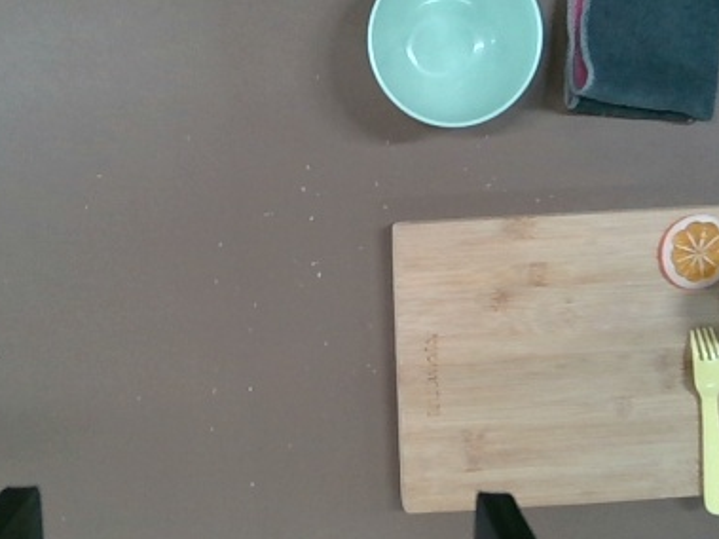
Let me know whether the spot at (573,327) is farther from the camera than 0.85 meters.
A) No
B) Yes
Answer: A
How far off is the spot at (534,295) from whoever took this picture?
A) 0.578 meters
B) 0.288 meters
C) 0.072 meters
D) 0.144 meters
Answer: A
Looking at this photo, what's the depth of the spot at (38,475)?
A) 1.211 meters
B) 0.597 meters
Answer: B
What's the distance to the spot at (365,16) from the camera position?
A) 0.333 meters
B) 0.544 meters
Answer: B
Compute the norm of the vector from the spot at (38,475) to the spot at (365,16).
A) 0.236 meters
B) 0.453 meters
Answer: B
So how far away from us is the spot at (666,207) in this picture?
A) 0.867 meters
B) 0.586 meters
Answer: B
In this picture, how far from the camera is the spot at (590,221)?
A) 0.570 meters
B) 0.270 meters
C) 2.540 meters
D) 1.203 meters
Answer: A
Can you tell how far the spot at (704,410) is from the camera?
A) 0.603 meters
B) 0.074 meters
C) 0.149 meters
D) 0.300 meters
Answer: A
